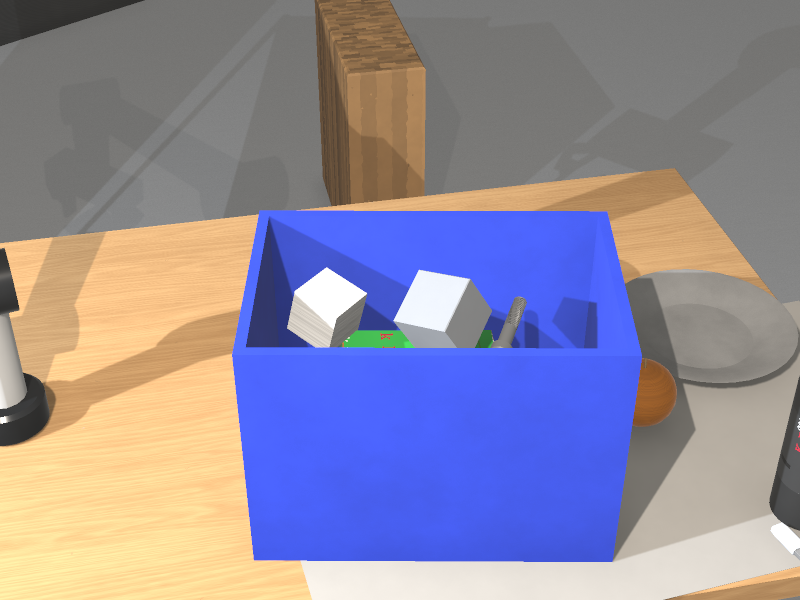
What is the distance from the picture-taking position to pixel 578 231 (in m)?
1.062

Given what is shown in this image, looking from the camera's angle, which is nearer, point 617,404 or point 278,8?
point 617,404

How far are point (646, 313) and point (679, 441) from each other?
0.630 feet

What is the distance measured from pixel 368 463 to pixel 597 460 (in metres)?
0.179

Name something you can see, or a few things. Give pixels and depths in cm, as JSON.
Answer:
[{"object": "plate", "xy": [710, 325], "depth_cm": 128.5}, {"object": "bolt", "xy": [511, 324], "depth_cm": 103.7}]

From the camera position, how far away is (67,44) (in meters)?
3.779

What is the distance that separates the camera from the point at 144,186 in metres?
3.089

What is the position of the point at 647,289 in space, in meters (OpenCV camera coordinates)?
(0.266, -0.011, 1.320)

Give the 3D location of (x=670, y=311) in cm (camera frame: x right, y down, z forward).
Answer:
(28.7, 1.2, 130.5)

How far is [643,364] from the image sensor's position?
1144mm

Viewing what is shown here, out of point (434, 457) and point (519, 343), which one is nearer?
point (434, 457)

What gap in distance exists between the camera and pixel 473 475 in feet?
3.185

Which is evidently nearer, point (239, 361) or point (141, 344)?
point (239, 361)

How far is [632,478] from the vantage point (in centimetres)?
110.8

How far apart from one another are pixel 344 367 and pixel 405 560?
0.697 feet

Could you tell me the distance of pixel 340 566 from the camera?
3.363ft

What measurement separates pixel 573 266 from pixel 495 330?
0.097m

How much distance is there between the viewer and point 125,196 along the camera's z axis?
305.0cm
